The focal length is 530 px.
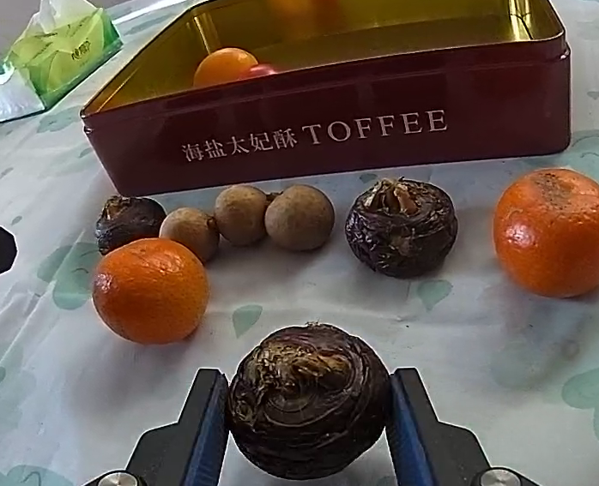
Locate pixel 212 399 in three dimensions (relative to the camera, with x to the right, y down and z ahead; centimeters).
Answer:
(-1.8, 3.3, 10.6)

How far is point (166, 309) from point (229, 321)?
0.025m

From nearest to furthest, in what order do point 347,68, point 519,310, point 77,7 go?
1. point 519,310
2. point 347,68
3. point 77,7

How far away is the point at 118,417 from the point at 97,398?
0.015 metres

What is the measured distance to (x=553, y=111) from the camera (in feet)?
0.631

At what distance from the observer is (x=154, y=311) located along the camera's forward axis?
16.7cm

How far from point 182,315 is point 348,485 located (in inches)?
3.11

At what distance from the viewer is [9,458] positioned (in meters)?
0.162

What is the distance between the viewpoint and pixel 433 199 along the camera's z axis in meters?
0.174

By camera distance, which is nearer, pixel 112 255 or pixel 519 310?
pixel 519 310

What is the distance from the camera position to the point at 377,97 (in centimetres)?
20.6

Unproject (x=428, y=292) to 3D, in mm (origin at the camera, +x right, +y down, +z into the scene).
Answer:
(42, 16, 168)

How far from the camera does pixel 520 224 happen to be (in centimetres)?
14.4

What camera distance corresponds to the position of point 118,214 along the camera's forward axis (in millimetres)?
224

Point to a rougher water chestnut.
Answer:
(309, 411)

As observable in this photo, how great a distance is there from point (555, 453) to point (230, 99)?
0.602 feet

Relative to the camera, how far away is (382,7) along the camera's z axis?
1.134 feet

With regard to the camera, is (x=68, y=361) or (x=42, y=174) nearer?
(x=68, y=361)
